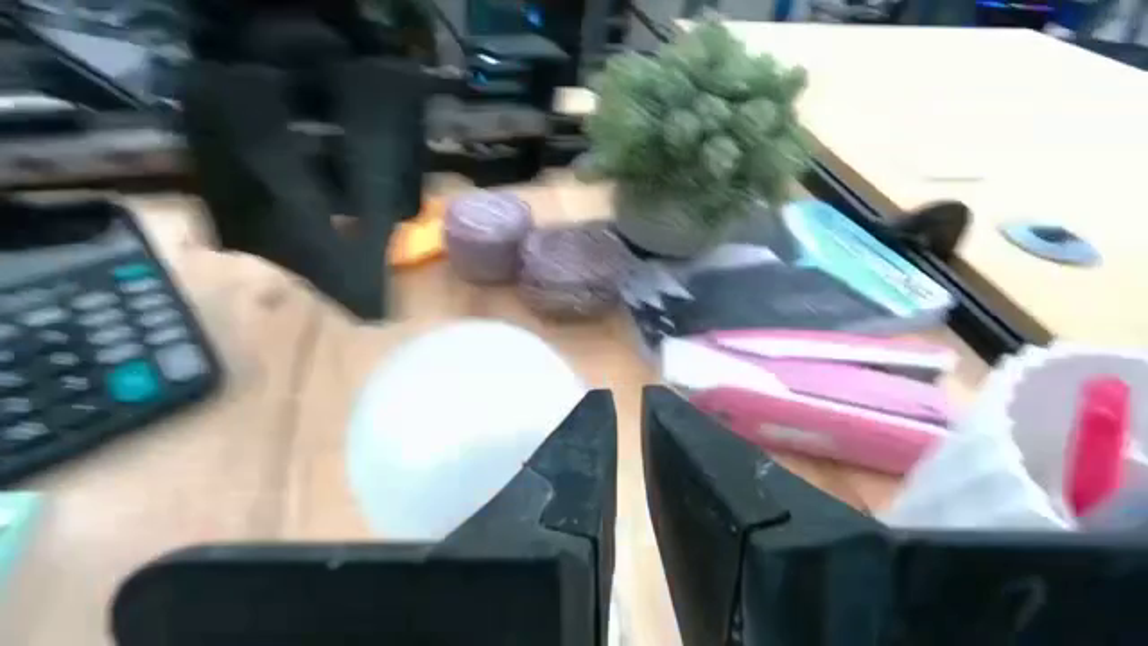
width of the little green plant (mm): 134
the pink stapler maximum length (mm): 150
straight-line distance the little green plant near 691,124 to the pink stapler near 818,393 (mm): 156
